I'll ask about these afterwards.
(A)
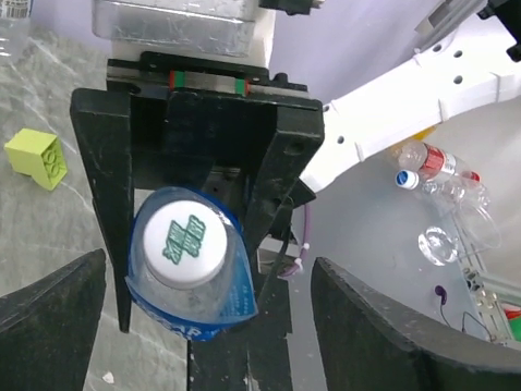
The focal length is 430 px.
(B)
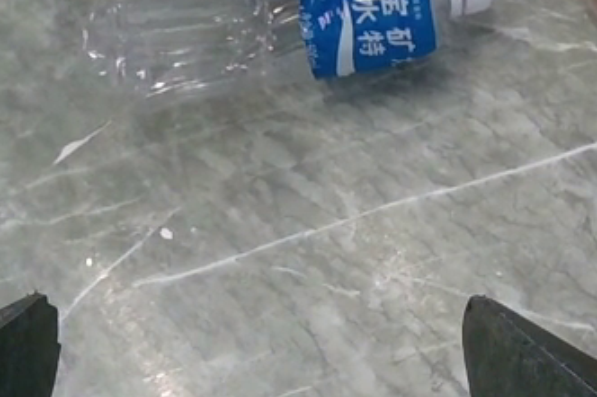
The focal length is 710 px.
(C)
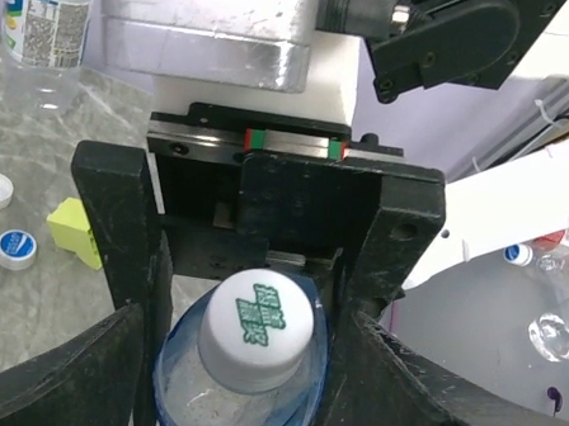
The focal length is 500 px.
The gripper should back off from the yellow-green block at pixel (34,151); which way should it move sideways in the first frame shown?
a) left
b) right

b

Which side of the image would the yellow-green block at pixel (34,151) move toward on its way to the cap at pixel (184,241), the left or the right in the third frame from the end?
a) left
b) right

b

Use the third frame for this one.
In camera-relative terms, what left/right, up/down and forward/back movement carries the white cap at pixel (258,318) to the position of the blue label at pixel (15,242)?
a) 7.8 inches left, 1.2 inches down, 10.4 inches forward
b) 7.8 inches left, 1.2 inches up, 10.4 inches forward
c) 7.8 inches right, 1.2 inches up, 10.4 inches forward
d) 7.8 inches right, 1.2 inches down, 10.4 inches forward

b

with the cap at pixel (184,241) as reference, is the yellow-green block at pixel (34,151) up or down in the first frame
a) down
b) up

b

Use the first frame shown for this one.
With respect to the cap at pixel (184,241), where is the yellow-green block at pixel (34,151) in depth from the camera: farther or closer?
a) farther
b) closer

a

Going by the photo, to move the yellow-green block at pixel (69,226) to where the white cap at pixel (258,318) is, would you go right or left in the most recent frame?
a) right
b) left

a

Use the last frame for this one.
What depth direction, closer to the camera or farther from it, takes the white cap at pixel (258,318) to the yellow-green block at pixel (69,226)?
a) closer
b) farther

b

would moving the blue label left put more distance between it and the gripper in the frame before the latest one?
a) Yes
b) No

b

